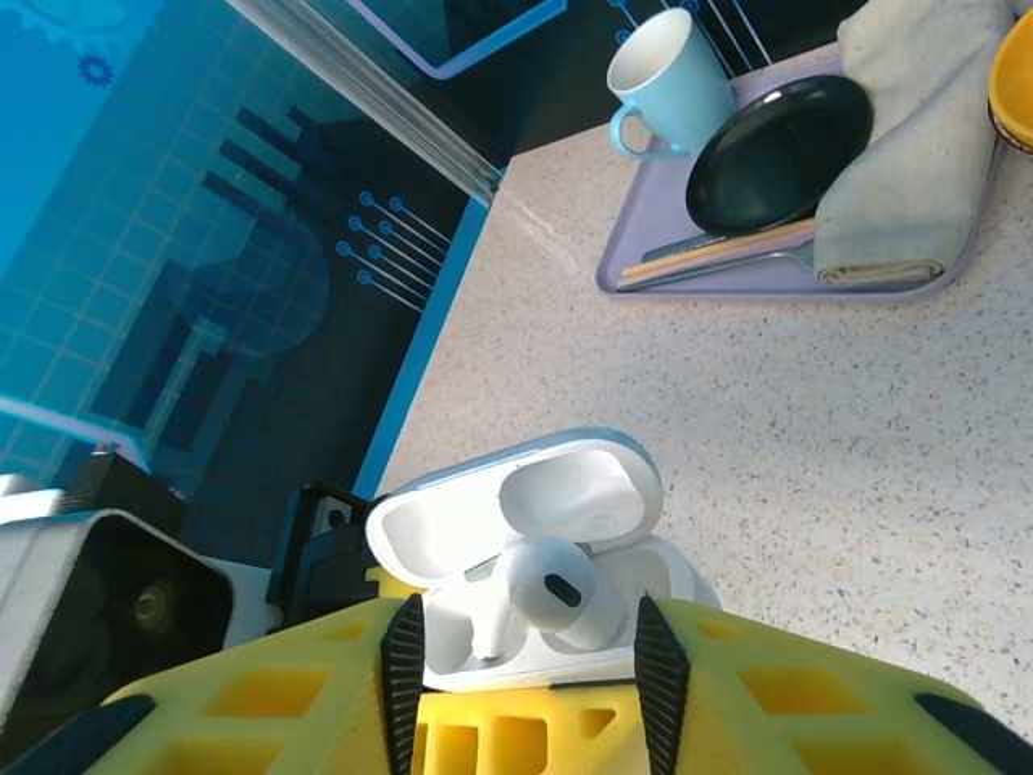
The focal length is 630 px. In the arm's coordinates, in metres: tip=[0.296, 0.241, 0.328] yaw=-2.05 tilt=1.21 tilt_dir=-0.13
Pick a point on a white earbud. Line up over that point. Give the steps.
White earbud: at (543, 582)
Spot straight below the gripper: (618, 655)
Offset right in the image ~ -0.009 m
Offset up in the image ~ 0.013 m
Image right, in the arm's axes = (cos(yaw), sin(yaw)) = (cos(-2.05), sin(-2.05)) = (-0.461, -0.887)
Image up, in the arm's axes = (-sin(yaw), cos(yaw)) = (0.887, -0.461)
Move = offset right * image right + offset up * image up = -0.009 * (-0.461, -0.887) + 0.013 * (0.887, -0.461) = (0.016, 0.002) m
Target = tip + move = (0.296, 0.241) + (0.016, 0.002) = (0.312, 0.243) m
Length of the move = sqrt(0.016**2 + 0.002**2) = 0.016 m
Lined up already (within 0.02 m)? 0.016 < 0.02, so yes
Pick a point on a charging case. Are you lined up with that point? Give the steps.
Charging case: at (586, 488)
Spot straight below the gripper: (618, 655)
Offset right in the image ~ 0.005 m (as if seen from straight overhead; perspective puts the point's pixel left of the landing spot)
Offset up in the image ~ 0.025 m
Image right, in the arm's axes = (cos(yaw), sin(yaw)) = (cos(-2.05), sin(-2.05)) = (-0.461, -0.887)
Image up, in the arm's axes = (-sin(yaw), cos(yaw)) = (0.887, -0.461)
Move = offset right * image right + offset up * image up = 0.005 * (-0.461, -0.887) + 0.025 * (0.887, -0.461) = (0.020, -0.016) m
Target = tip + move = (0.296, 0.241) + (0.020, -0.016) = (0.316, 0.225) m
Length of the move = sqrt(0.020**2 + (-0.016)**2) = 0.026 m
Lined up (within 0.02 m)? 0.026 >= 0.02, so no
